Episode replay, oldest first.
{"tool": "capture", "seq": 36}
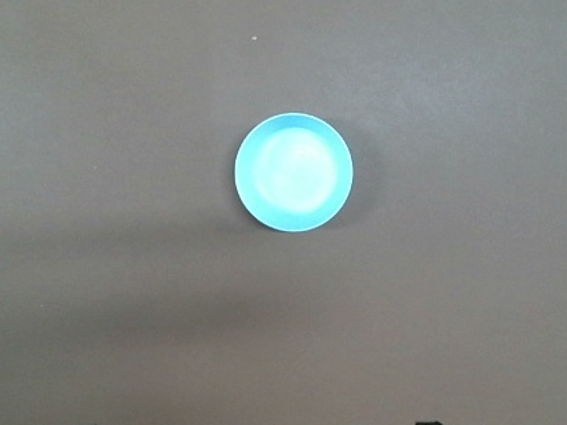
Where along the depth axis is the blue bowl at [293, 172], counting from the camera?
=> ~57.8 centimetres.
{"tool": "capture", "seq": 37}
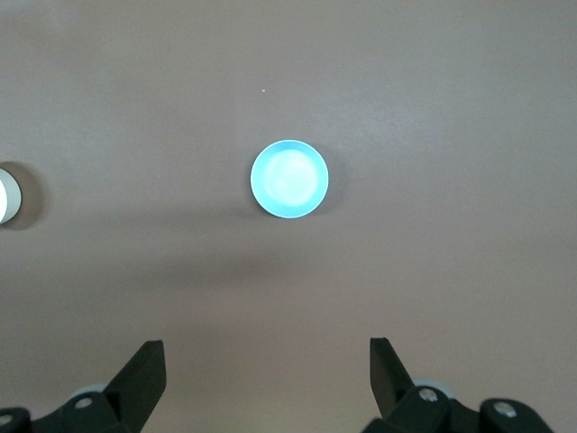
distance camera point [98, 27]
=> ~55.6 centimetres.
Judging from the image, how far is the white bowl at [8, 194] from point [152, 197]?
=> ~22.1 centimetres.
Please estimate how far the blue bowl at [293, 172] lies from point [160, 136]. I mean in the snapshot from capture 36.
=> ~15.3 centimetres.
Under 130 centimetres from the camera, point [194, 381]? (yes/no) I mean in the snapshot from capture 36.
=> Yes.
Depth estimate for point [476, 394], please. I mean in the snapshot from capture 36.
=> ~60.1 centimetres.
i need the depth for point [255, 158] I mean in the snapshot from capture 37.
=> ~58.0 centimetres.
